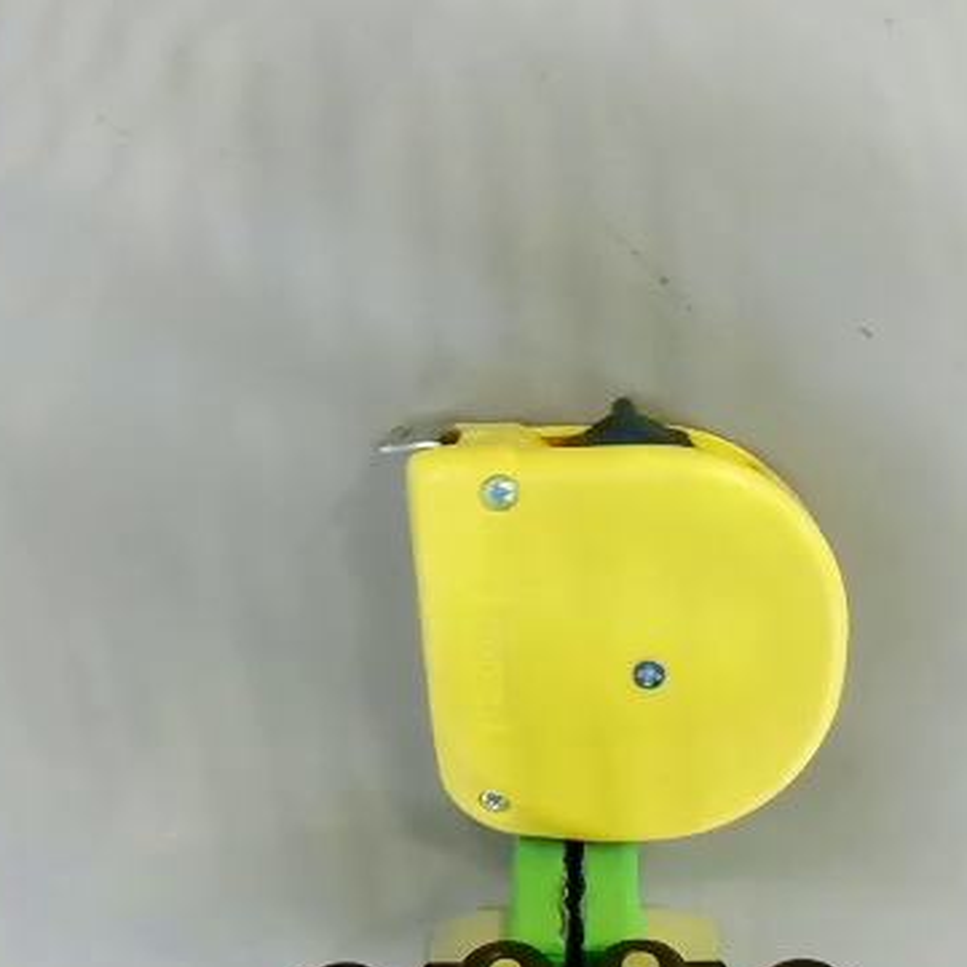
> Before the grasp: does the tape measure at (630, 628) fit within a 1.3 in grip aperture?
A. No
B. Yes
A. No
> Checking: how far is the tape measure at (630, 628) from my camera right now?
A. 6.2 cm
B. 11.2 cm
B. 11.2 cm
